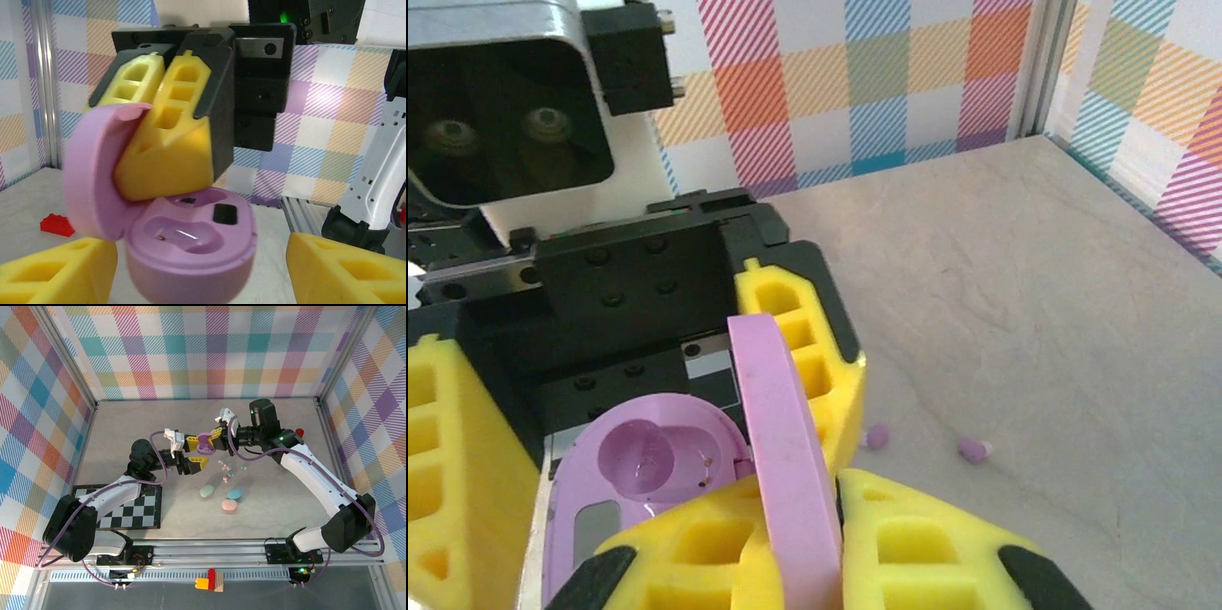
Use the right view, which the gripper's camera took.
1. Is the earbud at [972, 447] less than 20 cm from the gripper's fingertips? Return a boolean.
false
